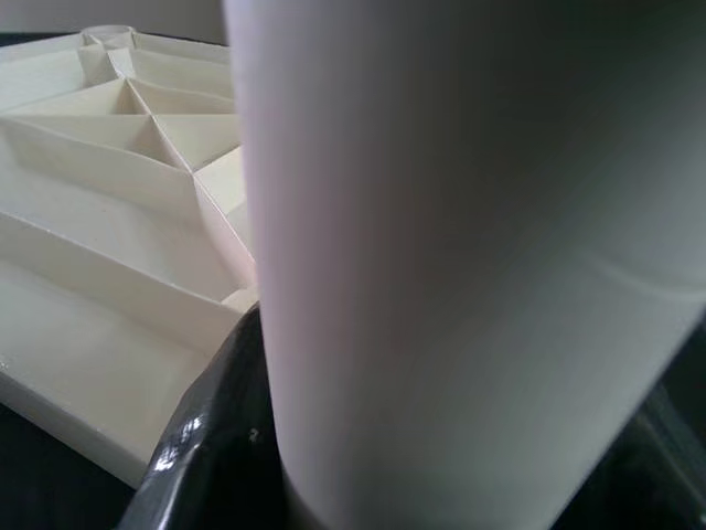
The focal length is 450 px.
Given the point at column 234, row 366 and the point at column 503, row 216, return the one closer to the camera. point at column 503, row 216
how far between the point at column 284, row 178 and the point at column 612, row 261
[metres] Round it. 0.04
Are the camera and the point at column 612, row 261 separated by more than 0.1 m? No
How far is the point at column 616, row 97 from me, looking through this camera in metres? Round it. 0.04
